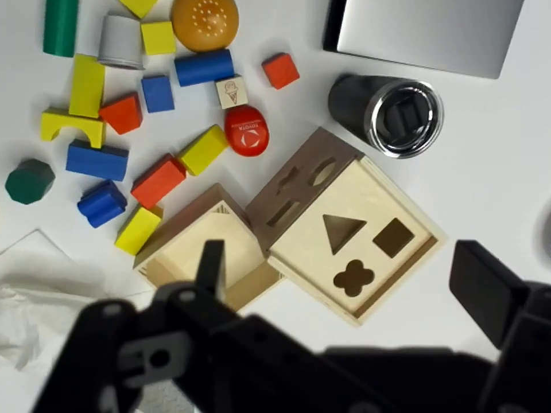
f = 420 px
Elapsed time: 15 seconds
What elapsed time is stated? The stated elapsed time is 15 seconds.
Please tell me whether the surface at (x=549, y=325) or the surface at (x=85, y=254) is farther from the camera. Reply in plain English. Probably the surface at (x=85, y=254).
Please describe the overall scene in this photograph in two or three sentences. The photograph shows a white surface viewed from above, with colourful toy blocks, a toy bun and other small items scattered across the upper left. A wooden box with shaped cut-outs and an open wooden box or tray lie near the centre, with a dark tumbler and part of a flat silver object to the upper right. Black gripper parts occupy the lower portion of the view.
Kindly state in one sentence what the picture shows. The picture shows a wooden shape-sorting toy, assorted colourful blocks and a dark tumbler on a white surface, with a black gripper in the foreground.
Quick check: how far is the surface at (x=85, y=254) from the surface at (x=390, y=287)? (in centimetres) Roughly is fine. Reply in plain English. Around 37 centimetres, point to point.
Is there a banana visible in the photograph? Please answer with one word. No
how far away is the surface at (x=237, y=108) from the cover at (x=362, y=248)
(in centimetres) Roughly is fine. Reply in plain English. Around 20 centimetres, point to point.
